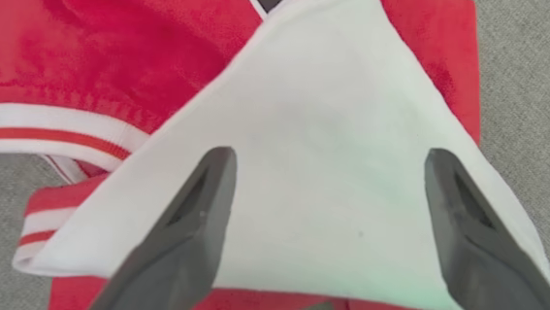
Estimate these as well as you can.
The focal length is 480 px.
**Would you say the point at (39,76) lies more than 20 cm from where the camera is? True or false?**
false

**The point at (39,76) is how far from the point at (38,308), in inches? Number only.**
3.5

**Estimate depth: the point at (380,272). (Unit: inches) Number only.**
5.1

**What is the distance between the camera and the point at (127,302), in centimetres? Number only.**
7.2

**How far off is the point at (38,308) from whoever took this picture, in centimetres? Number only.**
18.6

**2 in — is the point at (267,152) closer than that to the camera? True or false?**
false

